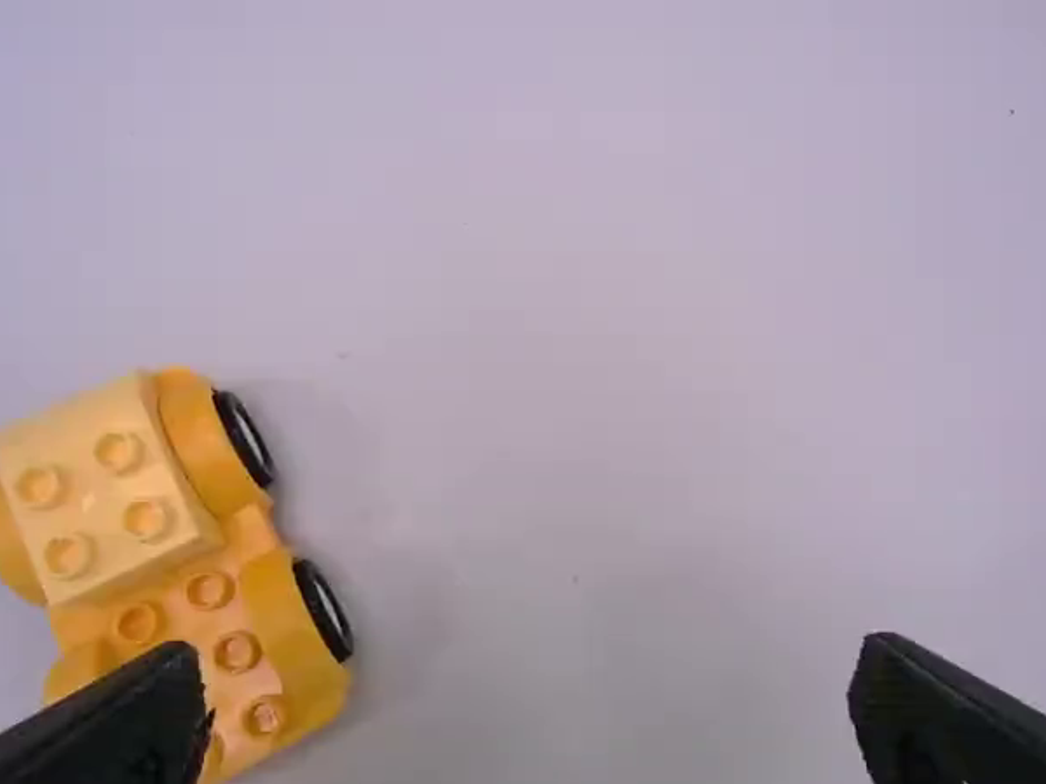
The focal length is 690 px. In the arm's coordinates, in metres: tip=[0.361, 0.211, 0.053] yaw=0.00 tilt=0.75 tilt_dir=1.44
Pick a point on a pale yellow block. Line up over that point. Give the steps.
Pale yellow block: pixel (108, 490)
Going straight down, the gripper lands at: (490, 655)
Offset right in the image ~ -0.085 m
Offset up in the image ~ 0.035 m
Image right, in the arm's axes = (cos(yaw), sin(yaw)) = (cos(0.00), sin(0.00)) = (1.000, 0.000)
Image up, in the arm's axes = (-sin(yaw), cos(yaw)) = (0.000, 1.000)
Move = offset right * image right + offset up * image up = -0.085 * (1.000, 0.000) + 0.035 * (0.000, 1.000) = (-0.085, 0.035) m
Target = tip + move = (0.361, 0.211) + (-0.085, 0.035) = (0.276, 0.246) m
Distance to move = sqrt((-0.085)**2 + 0.035**2) = 0.092 m
Lined up to begin with (within 0.02 m)? 0.092 >= 0.02, so no
